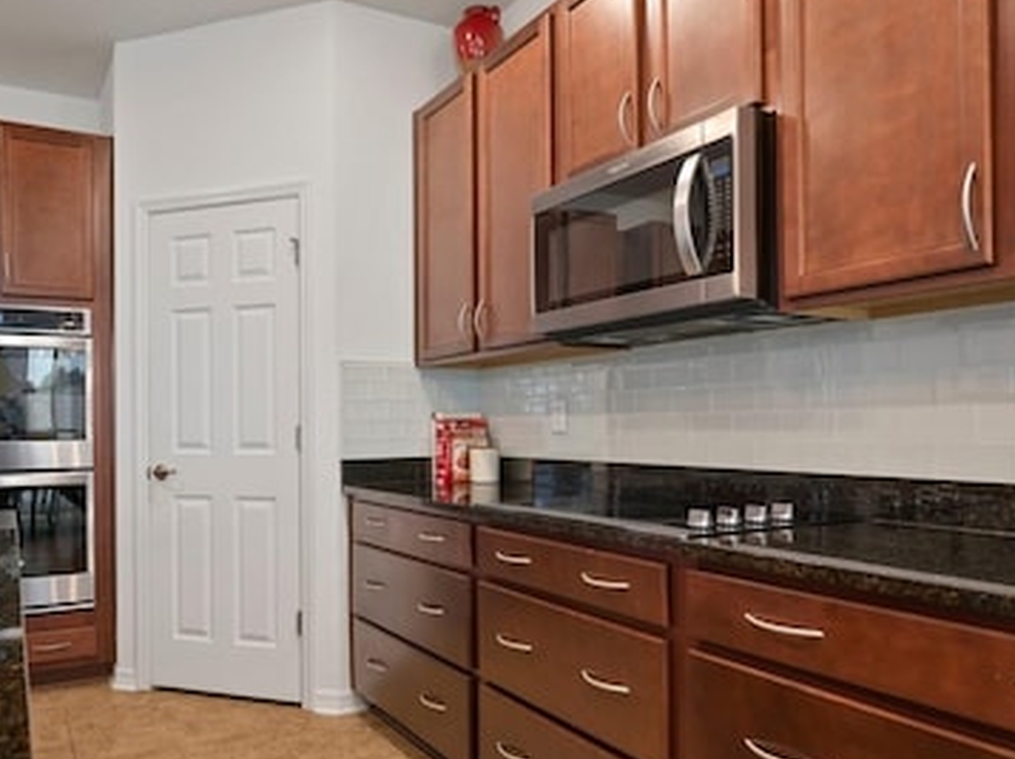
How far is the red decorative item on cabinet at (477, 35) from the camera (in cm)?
319.7
